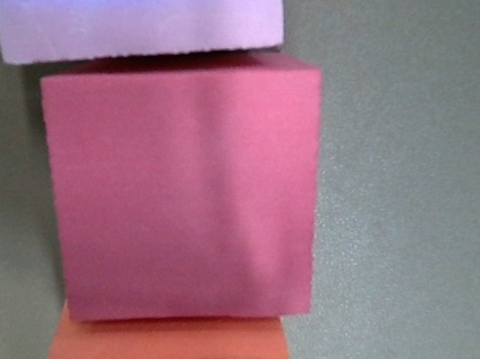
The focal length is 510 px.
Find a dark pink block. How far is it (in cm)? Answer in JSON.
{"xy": [183, 156], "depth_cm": 11.0}
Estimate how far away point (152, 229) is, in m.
0.114
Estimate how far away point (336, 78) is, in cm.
16.4
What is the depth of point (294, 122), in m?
0.107
